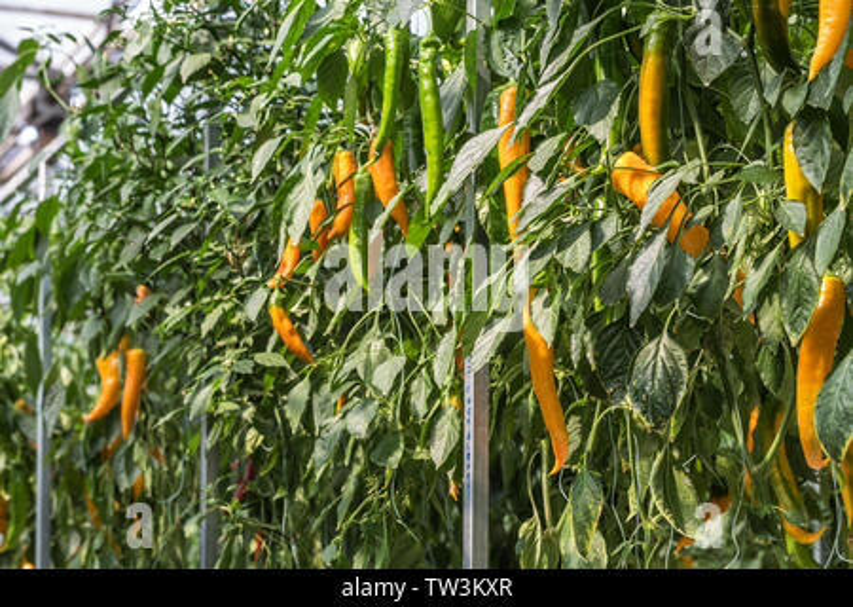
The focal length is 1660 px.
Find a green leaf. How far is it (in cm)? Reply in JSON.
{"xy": [798, 293], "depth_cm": 120.8}
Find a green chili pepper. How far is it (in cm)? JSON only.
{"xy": [431, 118], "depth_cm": 147.5}
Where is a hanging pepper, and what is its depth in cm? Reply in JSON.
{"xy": [817, 363], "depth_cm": 121.5}
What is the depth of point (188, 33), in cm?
195.5
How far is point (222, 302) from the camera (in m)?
1.853
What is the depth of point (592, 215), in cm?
135.7
